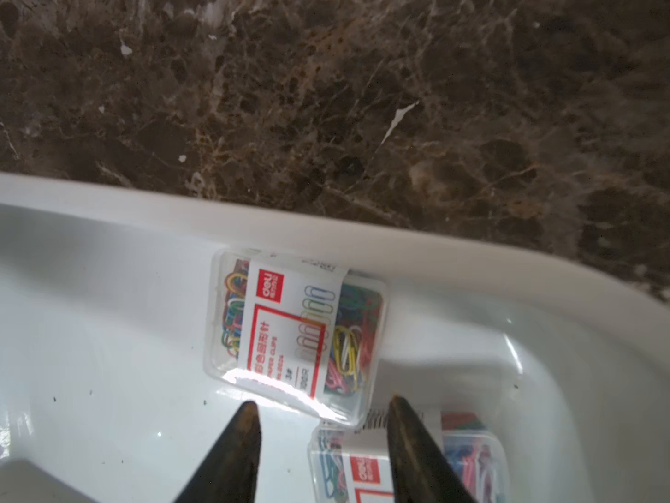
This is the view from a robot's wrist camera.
Input: Let me know whether the spot at pixel column 510, row 347 is farther from the camera than 3.7 inches.
[a] No [b] Yes
Output: [b] Yes
Input: Report the depth value at the spot at pixel column 502, row 380.
[a] 0.9 inches [b] 4.8 inches [c] 2.7 inches [d] 1.6 inches
Output: [b] 4.8 inches
Input: From this vantage point, how far off is the spot at pixel column 245, row 384?
[a] 8.4 inches [b] 4.9 inches [c] 1.7 inches [d] 2.9 inches
Output: [b] 4.9 inches
Input: Distance of the storage box at column 313, row 226 from the lens?
[a] 1.6 inches [b] 3.3 inches [c] 2.3 inches
Output: [c] 2.3 inches
Input: I'd like to know the distance between the spot at pixel column 350, row 147 and the storage box at column 313, row 226.
[a] 3.0 inches [b] 0.8 inches [c] 1.6 inches [d] 0.4 inches
Output: [a] 3.0 inches
Input: Taking depth into account, what's the distance between the spot at pixel column 510, row 347 and the spot at pixel column 365, row 408?
[a] 2.3 inches [b] 1.2 inches
Output: [a] 2.3 inches
